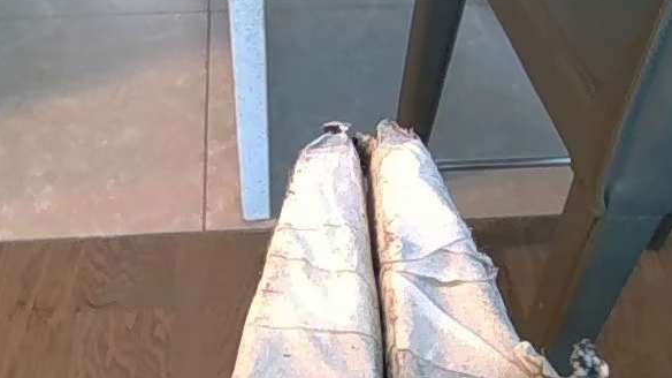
closer: the point at 106,373 or the point at 460,159: The point at 106,373.
the point at 641,44 distance from viewpoint: 35.8 centimetres.
the point at 364,83–the point at 250,243 distance: 42.5 centimetres.
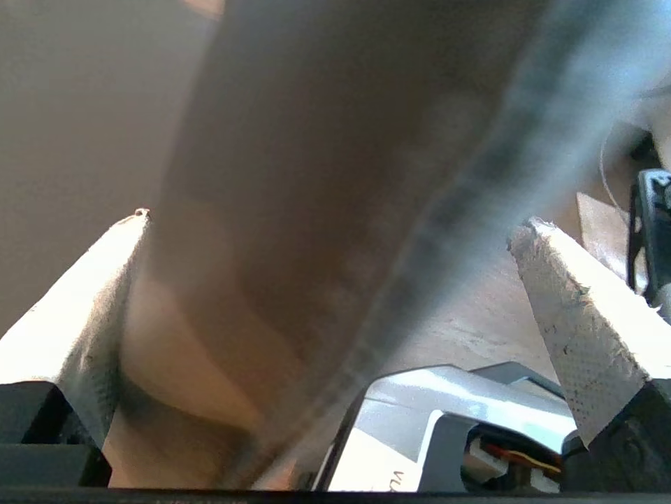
closer: the point at 396,409 or the point at 656,274: The point at 656,274.
the point at 466,388 distance from viewpoint: 64.3 centimetres.
the point at 529,472–the point at 402,388 distance: 21.7 centimetres.
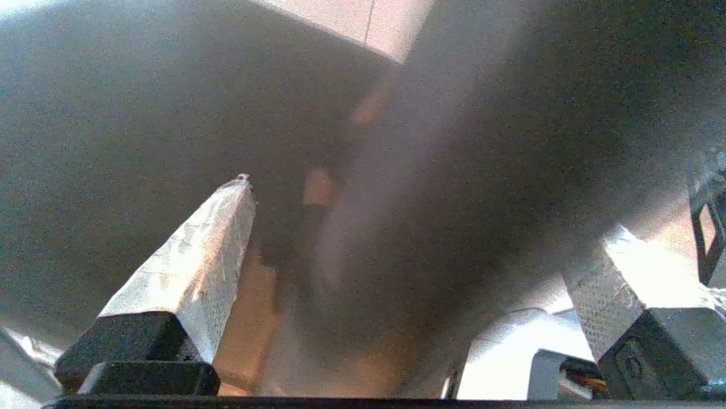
the point at 579,372 distance from viewpoint: 57.9 centimetres.
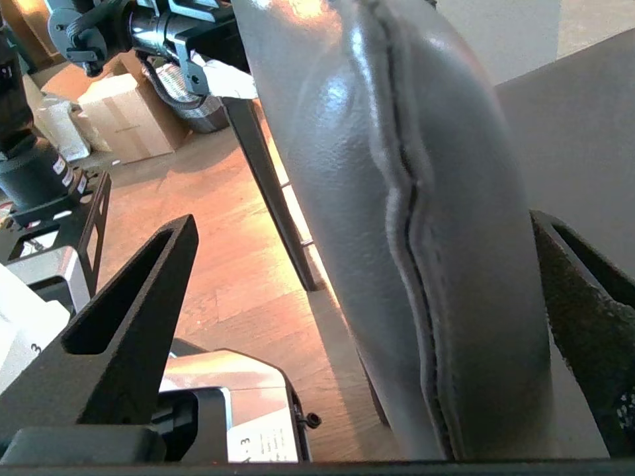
the point at 294,426 distance from viewpoint: 57.1 centimetres.
